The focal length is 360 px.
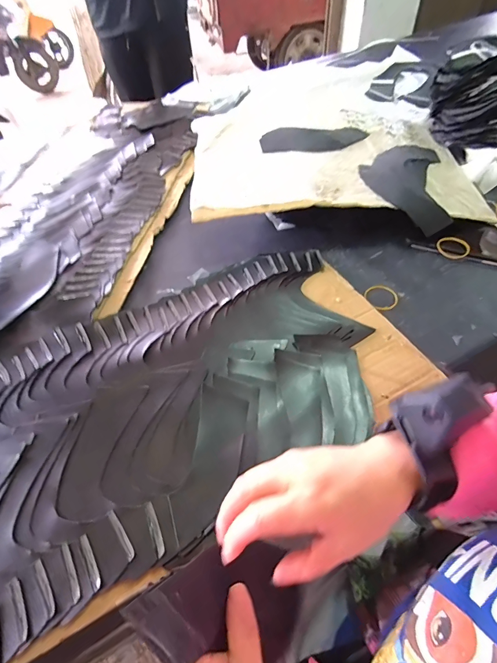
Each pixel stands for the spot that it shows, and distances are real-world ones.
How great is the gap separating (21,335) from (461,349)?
56.4 cm

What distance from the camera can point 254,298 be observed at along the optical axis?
487 millimetres

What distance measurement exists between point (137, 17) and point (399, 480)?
1.619 metres

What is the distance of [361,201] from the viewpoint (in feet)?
1.708

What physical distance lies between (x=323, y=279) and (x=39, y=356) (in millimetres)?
393

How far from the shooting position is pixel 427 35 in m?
1.244

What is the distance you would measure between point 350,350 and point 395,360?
0.178 feet

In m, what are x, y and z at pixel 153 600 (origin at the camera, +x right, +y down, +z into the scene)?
(-0.056, 0.158, 0.211)

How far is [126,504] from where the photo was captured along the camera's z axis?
338 mm

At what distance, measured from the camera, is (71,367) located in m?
0.447

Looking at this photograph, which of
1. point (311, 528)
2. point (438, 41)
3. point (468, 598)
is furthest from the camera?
point (438, 41)

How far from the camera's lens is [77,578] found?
0.304 m

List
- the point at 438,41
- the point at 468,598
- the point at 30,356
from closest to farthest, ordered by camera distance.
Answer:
the point at 468,598
the point at 30,356
the point at 438,41

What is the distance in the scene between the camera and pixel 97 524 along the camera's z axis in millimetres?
328

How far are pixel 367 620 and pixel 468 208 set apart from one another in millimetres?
571

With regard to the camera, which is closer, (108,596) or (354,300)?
(108,596)

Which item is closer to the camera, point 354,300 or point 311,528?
point 311,528

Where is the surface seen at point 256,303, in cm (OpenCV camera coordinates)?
(1.1, -3.8, 48.0)

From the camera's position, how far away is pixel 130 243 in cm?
58.0

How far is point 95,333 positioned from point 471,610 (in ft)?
1.492

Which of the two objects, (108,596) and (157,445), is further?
(157,445)

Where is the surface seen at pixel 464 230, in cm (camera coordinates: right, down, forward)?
(33.2, -15.5, 54.8)

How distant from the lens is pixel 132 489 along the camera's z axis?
1.136ft
